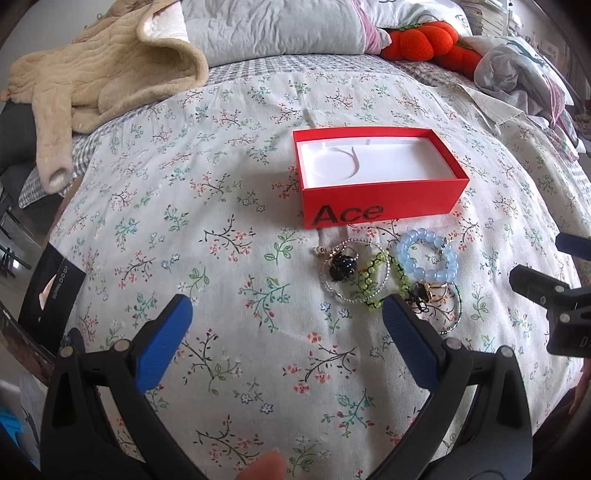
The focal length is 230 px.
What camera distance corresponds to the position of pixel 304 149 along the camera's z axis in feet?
0.77

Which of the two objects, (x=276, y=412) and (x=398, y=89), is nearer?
(x=276, y=412)

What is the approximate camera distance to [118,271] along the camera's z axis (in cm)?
21.5

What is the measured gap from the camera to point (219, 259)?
0.21 metres

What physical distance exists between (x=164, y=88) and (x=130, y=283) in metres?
0.44

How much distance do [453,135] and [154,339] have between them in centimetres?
46.7

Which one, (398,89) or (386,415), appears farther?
(398,89)

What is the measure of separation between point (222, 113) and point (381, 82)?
13.48 inches

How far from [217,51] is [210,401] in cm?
79.9

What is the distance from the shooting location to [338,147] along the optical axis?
0.24 m

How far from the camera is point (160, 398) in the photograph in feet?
0.46

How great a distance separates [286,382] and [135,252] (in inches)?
8.64

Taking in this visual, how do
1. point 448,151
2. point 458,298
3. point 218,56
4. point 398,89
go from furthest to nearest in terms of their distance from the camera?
point 218,56
point 398,89
point 448,151
point 458,298

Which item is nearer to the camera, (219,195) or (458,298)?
(458,298)

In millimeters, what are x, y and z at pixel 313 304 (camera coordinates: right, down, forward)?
(25, 62, 188)

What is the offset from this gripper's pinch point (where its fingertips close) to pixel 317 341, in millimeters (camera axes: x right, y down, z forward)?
(26, 55, 40)

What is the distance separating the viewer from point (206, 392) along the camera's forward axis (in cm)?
14.6

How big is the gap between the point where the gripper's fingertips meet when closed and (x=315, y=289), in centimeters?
7.3

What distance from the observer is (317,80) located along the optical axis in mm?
388

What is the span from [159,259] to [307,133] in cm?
21.1

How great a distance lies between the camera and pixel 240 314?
18.9 cm

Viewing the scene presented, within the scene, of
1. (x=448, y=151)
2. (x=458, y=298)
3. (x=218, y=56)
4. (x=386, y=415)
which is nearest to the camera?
(x=386, y=415)

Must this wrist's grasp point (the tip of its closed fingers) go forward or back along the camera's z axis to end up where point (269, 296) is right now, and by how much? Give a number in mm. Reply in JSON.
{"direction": "forward", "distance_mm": 64}

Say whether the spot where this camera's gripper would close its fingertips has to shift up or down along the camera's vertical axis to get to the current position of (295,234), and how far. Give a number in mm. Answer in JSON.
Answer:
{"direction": "up", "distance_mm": 33}

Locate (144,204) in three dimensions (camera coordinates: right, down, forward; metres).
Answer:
(-0.197, -0.040, 0.273)

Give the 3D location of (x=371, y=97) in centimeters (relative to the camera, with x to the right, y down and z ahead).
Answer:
(17.4, -27.4, 37.8)

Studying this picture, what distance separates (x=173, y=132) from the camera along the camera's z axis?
40.6 cm
